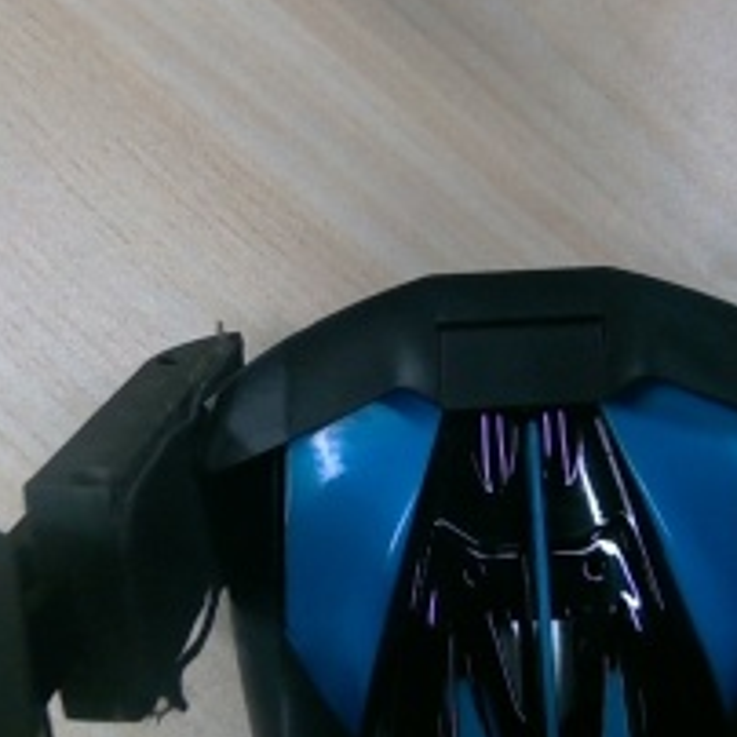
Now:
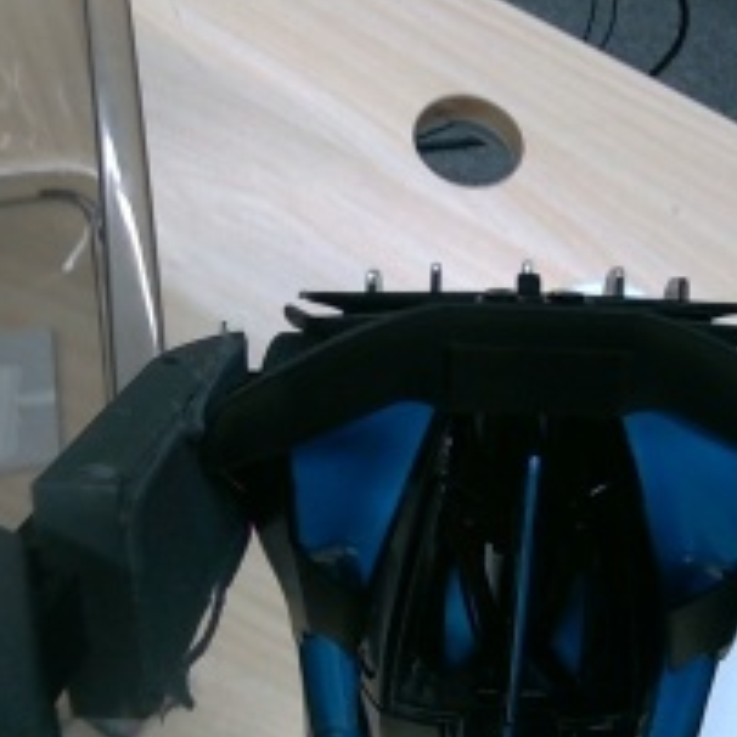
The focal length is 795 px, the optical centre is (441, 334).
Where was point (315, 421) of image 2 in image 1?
on the gripper
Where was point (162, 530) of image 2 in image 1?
on the gripper
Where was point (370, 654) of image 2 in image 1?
moved
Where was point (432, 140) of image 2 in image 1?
out of view
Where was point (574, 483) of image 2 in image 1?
moved
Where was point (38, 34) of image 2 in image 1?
out of view
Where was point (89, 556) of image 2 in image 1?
on the gripper
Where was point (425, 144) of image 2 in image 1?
out of view
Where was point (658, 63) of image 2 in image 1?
out of view
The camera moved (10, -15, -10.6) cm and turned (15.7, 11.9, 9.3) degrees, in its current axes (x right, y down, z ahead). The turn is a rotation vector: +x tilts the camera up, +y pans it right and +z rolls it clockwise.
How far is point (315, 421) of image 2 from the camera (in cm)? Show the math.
In image 1: it moves with the camera, so can't triangulate
Depth by eye: about 7.9 cm
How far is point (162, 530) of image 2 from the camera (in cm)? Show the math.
In image 1: it moves with the camera, so can't triangulate
Depth by eye: about 7.1 cm
